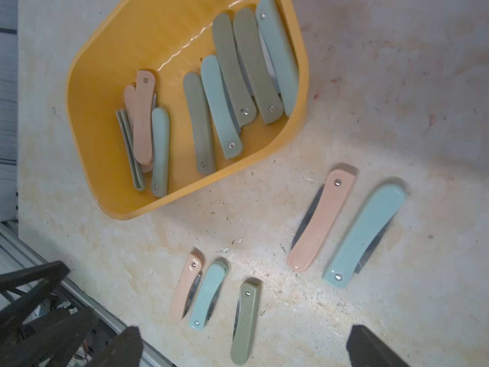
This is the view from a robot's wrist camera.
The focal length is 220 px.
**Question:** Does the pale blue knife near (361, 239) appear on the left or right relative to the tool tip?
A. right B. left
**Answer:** A. right

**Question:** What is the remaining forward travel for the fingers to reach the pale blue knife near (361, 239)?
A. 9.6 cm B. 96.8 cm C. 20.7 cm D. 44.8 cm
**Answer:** A. 9.6 cm

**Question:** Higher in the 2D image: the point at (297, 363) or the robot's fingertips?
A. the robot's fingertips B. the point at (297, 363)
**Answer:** A. the robot's fingertips

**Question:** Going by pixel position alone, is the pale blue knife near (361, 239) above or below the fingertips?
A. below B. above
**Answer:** B. above

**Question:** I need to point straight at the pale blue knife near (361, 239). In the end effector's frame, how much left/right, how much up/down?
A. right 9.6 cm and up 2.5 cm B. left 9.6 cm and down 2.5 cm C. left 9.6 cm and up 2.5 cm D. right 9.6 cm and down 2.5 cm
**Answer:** D. right 9.6 cm and down 2.5 cm

